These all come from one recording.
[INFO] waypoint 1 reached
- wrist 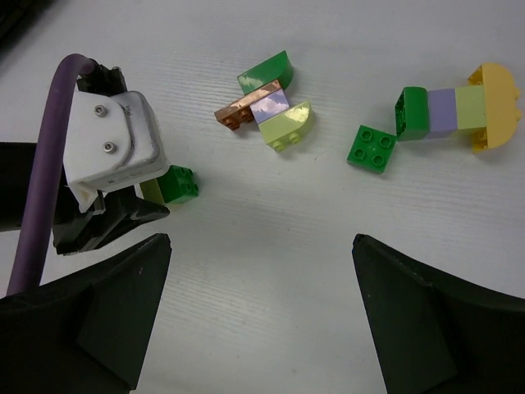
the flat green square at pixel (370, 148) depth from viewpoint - 263mm
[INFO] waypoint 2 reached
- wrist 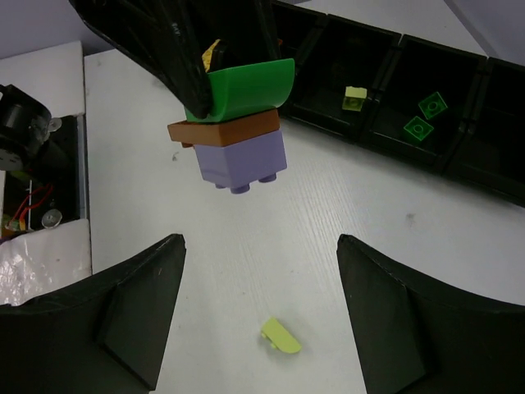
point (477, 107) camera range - 410mm
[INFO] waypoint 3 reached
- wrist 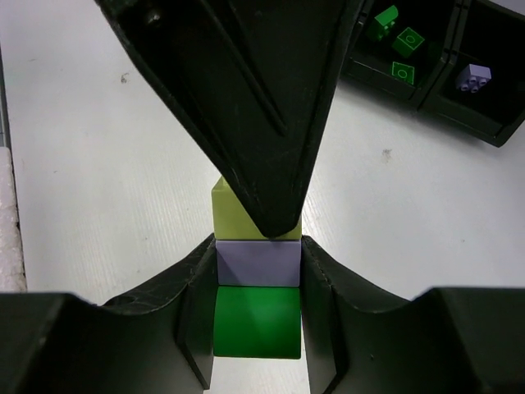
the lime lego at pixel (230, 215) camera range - 121mm
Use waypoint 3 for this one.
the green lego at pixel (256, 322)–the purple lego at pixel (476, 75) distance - 499mm
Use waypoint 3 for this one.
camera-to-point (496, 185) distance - 427mm
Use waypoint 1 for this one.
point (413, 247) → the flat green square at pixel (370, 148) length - 91mm
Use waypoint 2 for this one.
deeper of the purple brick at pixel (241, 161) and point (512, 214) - point (512, 214)
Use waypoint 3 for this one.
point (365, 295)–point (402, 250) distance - 337mm
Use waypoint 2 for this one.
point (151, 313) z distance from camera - 108mm
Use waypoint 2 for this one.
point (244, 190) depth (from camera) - 146mm
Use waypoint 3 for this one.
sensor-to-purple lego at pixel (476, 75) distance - 450mm
